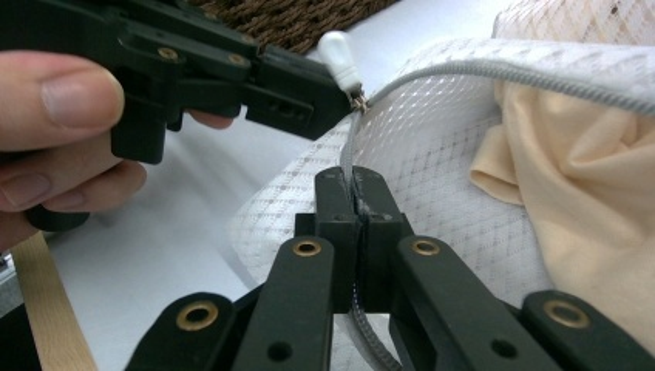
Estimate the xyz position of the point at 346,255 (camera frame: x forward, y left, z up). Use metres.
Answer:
(0.078, -0.005, -0.016)

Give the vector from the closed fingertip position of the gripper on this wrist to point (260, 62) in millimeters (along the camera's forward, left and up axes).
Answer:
(7, 32, 50)

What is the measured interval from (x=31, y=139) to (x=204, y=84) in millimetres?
47

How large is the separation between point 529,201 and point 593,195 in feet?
0.07

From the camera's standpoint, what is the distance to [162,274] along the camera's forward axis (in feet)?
0.51

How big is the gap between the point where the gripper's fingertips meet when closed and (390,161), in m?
0.05

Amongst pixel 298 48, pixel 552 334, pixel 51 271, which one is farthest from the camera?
pixel 298 48

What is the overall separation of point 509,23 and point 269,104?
0.13 m

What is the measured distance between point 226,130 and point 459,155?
14.0 centimetres

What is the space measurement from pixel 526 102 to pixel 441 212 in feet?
0.19

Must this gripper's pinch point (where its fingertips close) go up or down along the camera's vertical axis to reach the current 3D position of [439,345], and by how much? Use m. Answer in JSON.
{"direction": "down", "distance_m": 0.019}

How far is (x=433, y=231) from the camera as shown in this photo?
0.465 feet

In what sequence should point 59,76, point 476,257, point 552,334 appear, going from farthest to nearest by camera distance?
point 476,257 → point 59,76 → point 552,334

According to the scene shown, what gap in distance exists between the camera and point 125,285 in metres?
0.16

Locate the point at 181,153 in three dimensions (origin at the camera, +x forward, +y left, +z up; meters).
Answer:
(0.207, 0.090, 0.019)

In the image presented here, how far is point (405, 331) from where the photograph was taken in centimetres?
7.1

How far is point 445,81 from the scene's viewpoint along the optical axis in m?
0.13

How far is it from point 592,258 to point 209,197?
17.4 centimetres

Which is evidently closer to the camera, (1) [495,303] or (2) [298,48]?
(1) [495,303]

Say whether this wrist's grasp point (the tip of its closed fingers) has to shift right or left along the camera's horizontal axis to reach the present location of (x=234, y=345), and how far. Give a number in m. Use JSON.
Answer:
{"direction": "left", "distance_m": 0.024}

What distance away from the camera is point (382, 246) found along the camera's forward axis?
0.08 metres

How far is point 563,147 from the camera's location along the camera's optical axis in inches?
5.28

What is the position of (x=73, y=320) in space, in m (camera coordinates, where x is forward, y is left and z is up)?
(0.151, 0.115, -0.062)

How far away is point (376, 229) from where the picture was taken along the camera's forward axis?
0.08m

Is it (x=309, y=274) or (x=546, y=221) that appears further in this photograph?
(x=546, y=221)

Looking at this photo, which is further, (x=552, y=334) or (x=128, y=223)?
(x=128, y=223)

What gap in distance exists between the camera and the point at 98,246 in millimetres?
174
